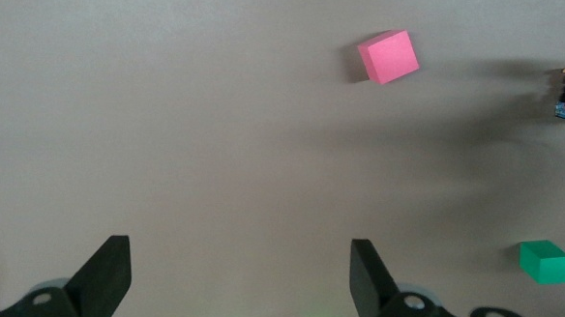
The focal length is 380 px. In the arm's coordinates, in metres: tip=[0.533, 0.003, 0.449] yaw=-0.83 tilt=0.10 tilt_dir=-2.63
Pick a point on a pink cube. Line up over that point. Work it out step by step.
Pink cube: pixel (389, 56)
Going straight down, the gripper lands at: (264, 104)
Offset right in the image ≈ 0.181 m
Offset up in the image ≈ 0.075 m
Image right, in the arm's axes = (cos(yaw), sin(yaw)) = (cos(-0.83), sin(-0.83)) = (0.675, -0.738)
Image up, in the arm's axes = (-sin(yaw), cos(yaw)) = (0.738, 0.675)
Move = offset right * image right + offset up * image up = 0.181 * (0.675, -0.738) + 0.075 * (0.738, 0.675) = (0.178, -0.083) m
Goal = tip + move = (0.533, 0.003) + (0.178, -0.083) = (0.711, -0.080) m
Distance to move = sqrt(0.178^2 + (-0.083)^2) = 0.196 m
Lined up already (within 0.02 m)? 0.196 >= 0.02, so no
